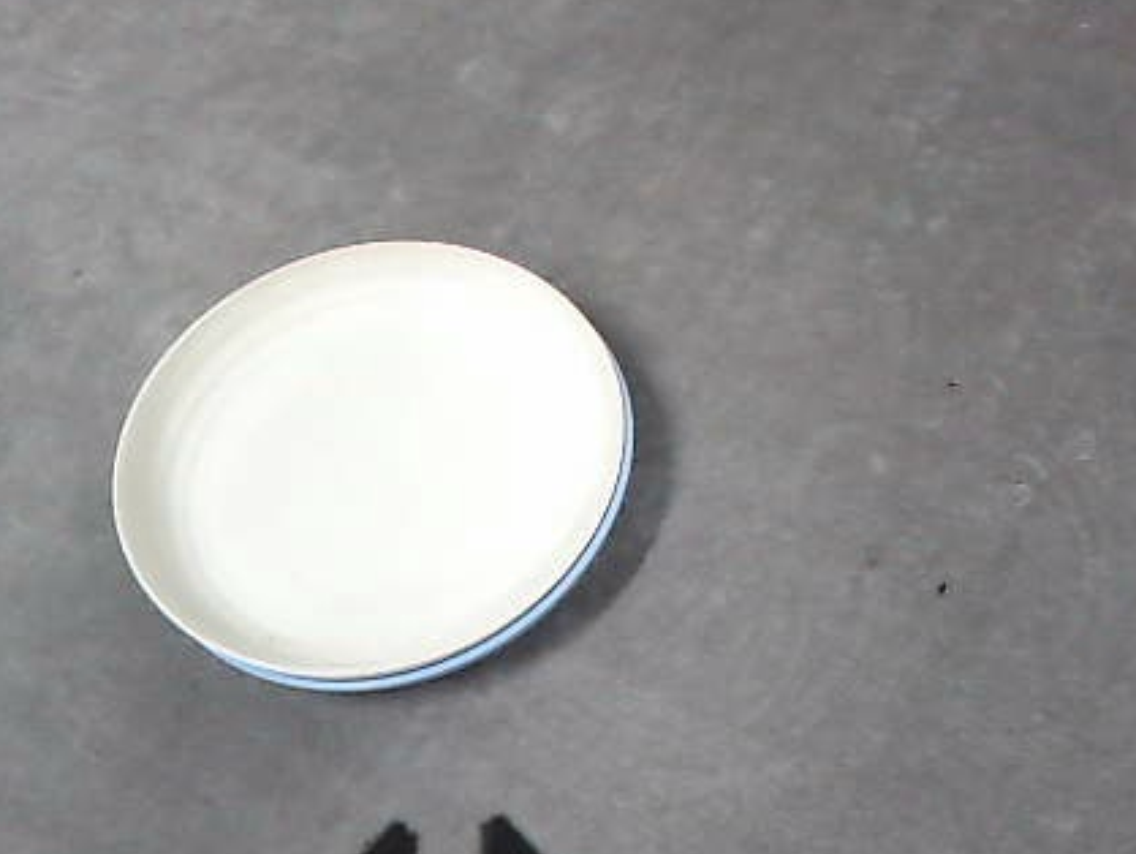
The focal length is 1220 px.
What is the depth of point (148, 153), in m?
0.645
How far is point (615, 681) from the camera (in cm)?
43.1
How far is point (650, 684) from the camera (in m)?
0.427
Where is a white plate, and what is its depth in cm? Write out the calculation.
Position in the image: (370, 469)
Opposite edges: (200, 637), (549, 287)
Size in the image = √((549 − 200)² + (637 − 287)²) = 494 px
Real size ≈ 19.4 cm
Depth = focal length × real size ÷ size in the image = 1220 × 19.4 ÷ 494 = 47.9 cm
